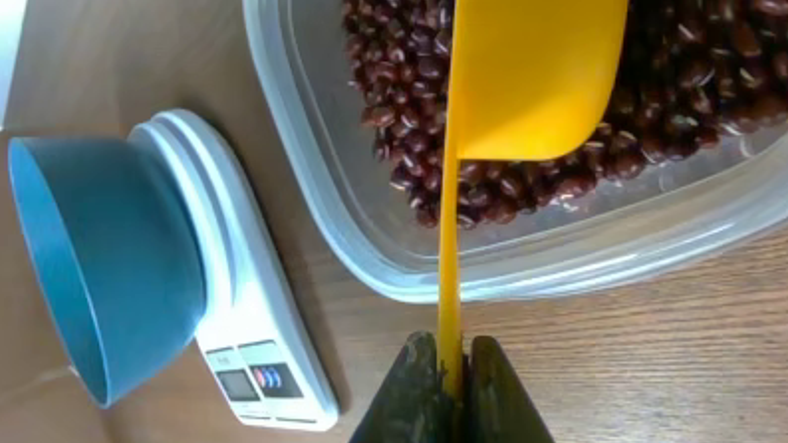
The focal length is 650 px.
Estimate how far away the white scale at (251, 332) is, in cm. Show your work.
Physical size ~ 21.5 cm
Opposite edges: (163, 114), (288, 427)
Size in pixels = sqrt((288 - 163)**2 + (427 - 114)**2) = 337 px
Distance from the camera = focal length * physical size / size in pixels = 650 * 21.5 / 337 = 41.5 cm
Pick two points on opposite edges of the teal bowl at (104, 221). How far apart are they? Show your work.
Physical size ~ 14.1 cm
Opposite edges: (77, 139), (155, 373)
Size in pixels = sqrt((155 - 77)**2 + (373 - 139)**2) = 247 px
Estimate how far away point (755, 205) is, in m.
0.094
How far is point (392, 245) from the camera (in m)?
0.179
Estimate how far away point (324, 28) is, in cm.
19.6
